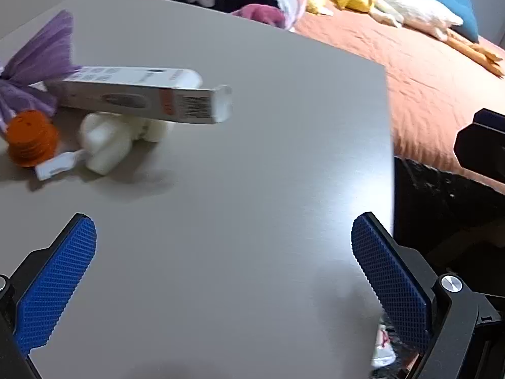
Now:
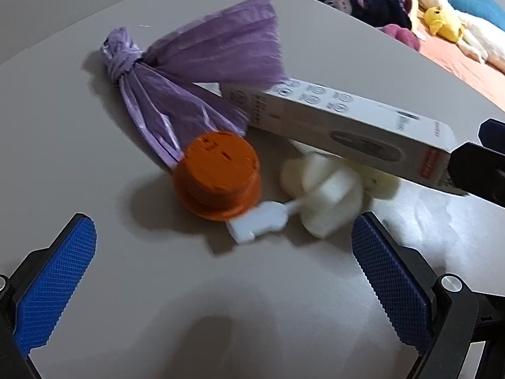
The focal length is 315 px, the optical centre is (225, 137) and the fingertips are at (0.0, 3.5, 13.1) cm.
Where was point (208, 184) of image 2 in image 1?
[15, 142]
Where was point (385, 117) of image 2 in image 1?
[135, 76]
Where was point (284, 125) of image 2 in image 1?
[79, 100]
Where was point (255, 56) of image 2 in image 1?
[55, 57]
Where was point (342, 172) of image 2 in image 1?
[107, 123]
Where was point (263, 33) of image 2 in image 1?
[59, 40]
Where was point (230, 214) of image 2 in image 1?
[36, 162]
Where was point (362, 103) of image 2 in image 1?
[126, 70]
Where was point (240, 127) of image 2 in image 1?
[52, 107]
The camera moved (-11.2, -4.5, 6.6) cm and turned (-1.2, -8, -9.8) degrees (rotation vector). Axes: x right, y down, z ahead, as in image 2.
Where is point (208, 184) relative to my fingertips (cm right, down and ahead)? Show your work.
In image 1: (15, 142)
Lens distortion: too large to triangulate
Depth by eye ≈ 13.9 cm
Right of the camera = (x - centre x) × depth / focal length = (208 - 225) × 13.9 / 315 = -0.8 cm
Down from the camera = (y - centre y) × depth / focal length = (184 - 137) × 13.9 / 315 = 2.1 cm
From the fingertips = (right, down, depth) - fingertips = (-0.8, 2.1, 13.9) - (0.0, 3.5, 13.1) = (-0.8, -1.4, 0.8) cm
Would the fingertips close on that exact spot? maybe
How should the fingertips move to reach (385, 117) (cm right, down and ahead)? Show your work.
In image 1: (135, 76)
Lens distortion: too large to triangulate
Depth by eye ≈ 15.5 cm
Right of the camera ≈ 8.7 cm
Down from the camera ≈ -1.1 cm
From the fingertips = (right, down, depth) - fingertips = (8.7, -1.1, 15.5) - (0.0, 3.5, 13.1) = (8.7, -4.6, 2.4) cm
Would the fingertips close on that exact spot? no
